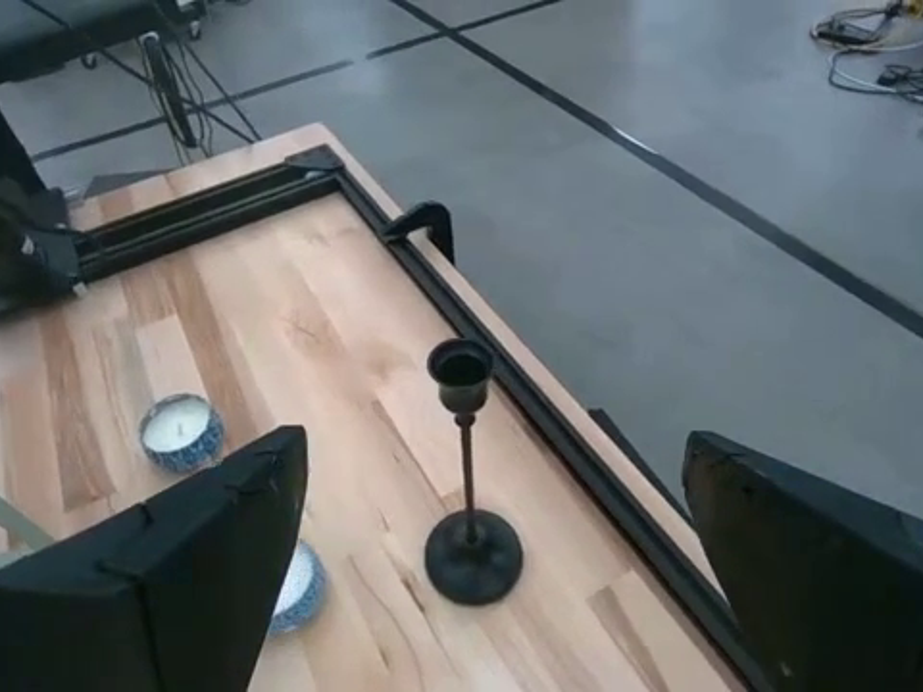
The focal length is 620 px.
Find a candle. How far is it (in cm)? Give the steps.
Pixel: (179, 429)
Edges: (146, 452), (216, 413)
Span in the image = √((216 − 146)² + (452 − 413)²) = 80 px
True span ≈ 5.9 cm
Distance = focal length × true span / span in the image = 620 × 5.9 / 80 = 45.7 cm
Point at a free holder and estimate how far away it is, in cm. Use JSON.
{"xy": [473, 550], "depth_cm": 42.4}
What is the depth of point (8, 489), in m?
0.505
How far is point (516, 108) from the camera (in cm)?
252.4
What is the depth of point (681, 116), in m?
2.397
